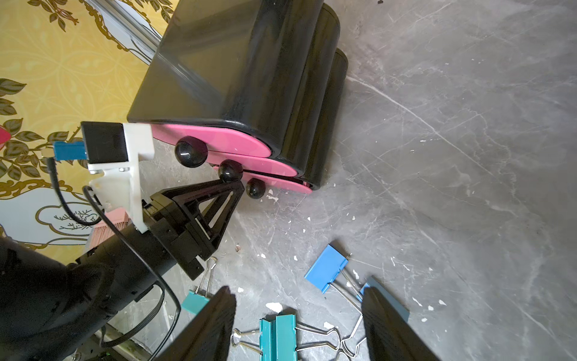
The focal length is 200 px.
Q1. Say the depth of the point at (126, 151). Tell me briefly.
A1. From the viewpoint of this photo, the point at (126, 151) is 176mm away.

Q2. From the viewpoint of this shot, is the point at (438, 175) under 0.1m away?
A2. No.

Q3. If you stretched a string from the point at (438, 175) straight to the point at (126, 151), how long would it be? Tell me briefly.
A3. The 3D distance between the point at (438, 175) and the point at (126, 151) comes to 335mm.

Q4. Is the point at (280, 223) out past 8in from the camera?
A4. Yes.

